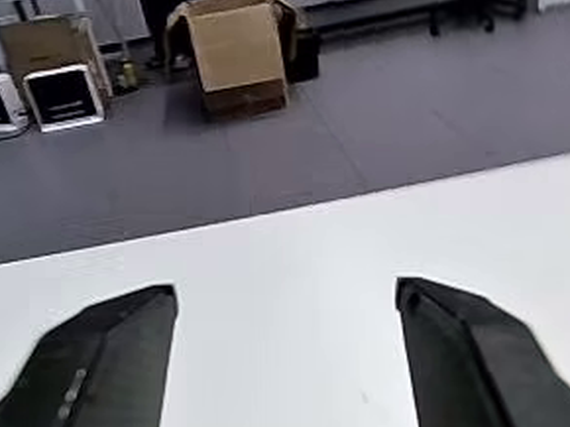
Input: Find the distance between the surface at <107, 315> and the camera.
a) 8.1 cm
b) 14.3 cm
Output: a)
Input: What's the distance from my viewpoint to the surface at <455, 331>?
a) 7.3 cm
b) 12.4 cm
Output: a)
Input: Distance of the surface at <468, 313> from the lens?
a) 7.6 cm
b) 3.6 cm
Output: a)
